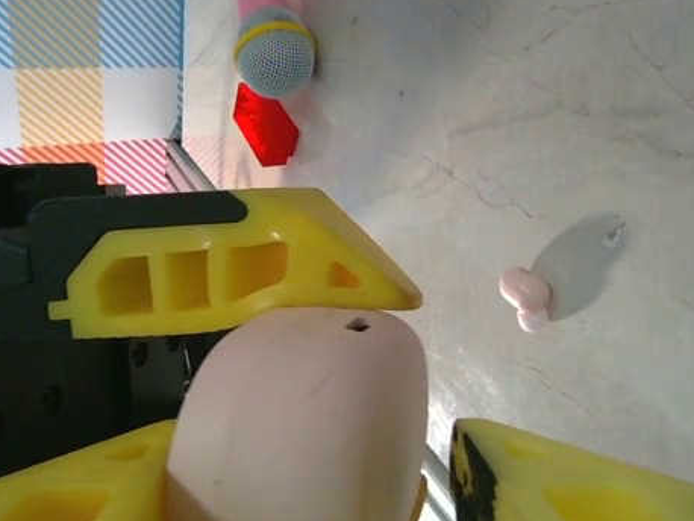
From the camera, how far is the pink charging case at (294, 449)? (in centimetres) Just the number.
Answer:
7.9
Please identify which of the spot at (475, 290) and the spot at (644, 138) is nearest the camera.
Answer:
spot at (644, 138)
Which is the closer of the two, the spot at (575, 100) or the spot at (11, 459)?
Answer:
spot at (11, 459)
Length of the straight line joining the spot at (575, 100) and the pink charging case at (294, 449)? (in centimetres) Just the number.
Answer:
19.0
Find the depth of the spot at (575, 376). (in centimetres) Just the number.
Answer:
24.5
